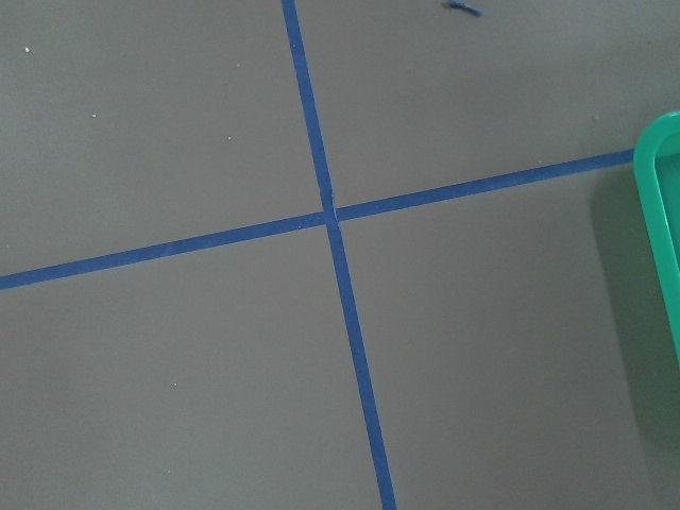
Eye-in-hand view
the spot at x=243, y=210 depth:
36.8 cm.
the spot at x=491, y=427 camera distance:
35.7 cm.
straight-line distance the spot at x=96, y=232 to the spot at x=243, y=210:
11.2 cm.
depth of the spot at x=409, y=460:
35.7 cm.
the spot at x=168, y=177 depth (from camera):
37.0 cm.
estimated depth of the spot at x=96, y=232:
37.0 cm.
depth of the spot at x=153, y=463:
36.1 cm.
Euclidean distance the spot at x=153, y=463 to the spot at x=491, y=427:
24.7 cm.
